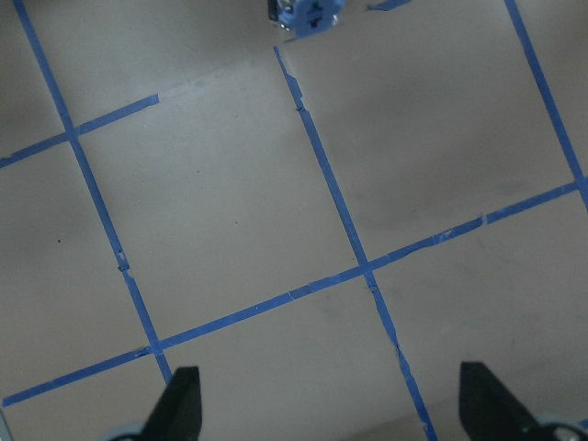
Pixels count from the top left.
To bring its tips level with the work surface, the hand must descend 29.2 centimeters.
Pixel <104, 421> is 0.0 centimeters above the work surface.
